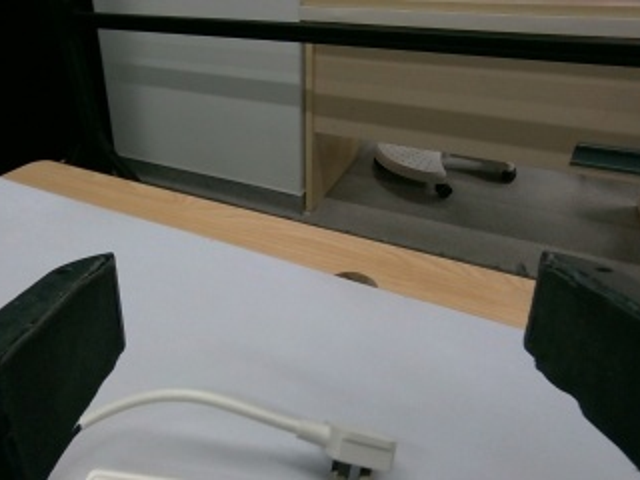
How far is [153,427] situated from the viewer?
0.882 ft

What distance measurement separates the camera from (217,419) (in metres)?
0.276

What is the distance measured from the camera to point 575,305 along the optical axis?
8.3 cm

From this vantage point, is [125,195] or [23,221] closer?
[23,221]

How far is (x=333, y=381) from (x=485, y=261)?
4.166ft

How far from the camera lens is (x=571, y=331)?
0.084m

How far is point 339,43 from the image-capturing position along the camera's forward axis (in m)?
0.975

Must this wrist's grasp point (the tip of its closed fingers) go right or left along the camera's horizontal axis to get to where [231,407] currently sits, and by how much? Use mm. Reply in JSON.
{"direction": "left", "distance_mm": 49}

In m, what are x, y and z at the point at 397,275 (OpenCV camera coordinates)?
(0.075, 0.034, 0.436)

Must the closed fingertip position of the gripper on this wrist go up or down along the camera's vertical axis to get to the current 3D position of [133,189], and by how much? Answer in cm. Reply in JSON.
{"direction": "up", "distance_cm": 7.6}

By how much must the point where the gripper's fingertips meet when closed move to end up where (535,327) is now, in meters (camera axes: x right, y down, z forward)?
(0.045, 0.012, -0.019)

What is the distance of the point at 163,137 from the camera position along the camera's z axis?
1749 millimetres

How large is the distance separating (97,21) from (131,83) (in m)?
0.499

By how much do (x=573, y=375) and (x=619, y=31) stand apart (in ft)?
4.135

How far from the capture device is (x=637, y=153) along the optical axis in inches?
46.97

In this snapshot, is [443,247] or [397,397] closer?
[397,397]

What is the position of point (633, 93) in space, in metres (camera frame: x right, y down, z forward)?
(0.768, -0.363, 1.130)

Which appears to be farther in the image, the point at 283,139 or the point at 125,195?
the point at 283,139

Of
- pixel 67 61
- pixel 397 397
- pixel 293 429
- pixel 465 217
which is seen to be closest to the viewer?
pixel 293 429

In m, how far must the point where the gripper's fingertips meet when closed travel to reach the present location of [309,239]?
0.373

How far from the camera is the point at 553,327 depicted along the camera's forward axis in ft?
0.290

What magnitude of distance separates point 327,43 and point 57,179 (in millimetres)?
658

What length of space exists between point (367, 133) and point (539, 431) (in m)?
1.275

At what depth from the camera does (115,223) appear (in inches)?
18.35

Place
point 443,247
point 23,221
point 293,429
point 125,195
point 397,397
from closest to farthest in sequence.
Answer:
point 293,429 < point 397,397 < point 23,221 < point 125,195 < point 443,247

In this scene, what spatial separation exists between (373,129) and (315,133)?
0.211 metres

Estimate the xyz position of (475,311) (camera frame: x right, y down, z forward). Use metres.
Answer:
(0.136, 0.063, 0.395)
